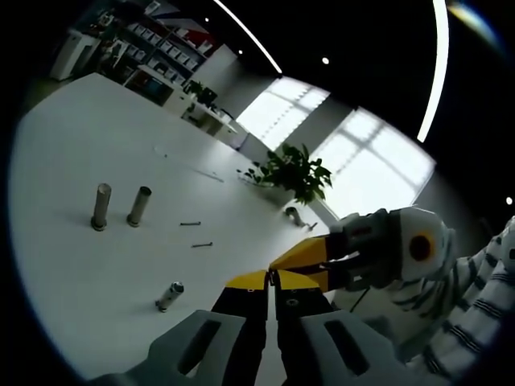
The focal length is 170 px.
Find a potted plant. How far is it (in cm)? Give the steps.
Position in the image: (288, 176)
Edge pixels: (268, 152), (313, 199)
Size in pixels = sqrt((313 - 268)^2 + (199 - 152)^2) = 65 px
Real size: about 37.9 cm
Distance from the camera = focal length * real size / size in pixels = 170 * 37.9 / 65 = 99.1 cm
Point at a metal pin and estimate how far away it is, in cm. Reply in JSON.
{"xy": [143, 193], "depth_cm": 18.2}
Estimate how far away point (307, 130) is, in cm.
294.4
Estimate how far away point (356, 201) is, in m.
2.328
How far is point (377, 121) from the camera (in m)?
2.345
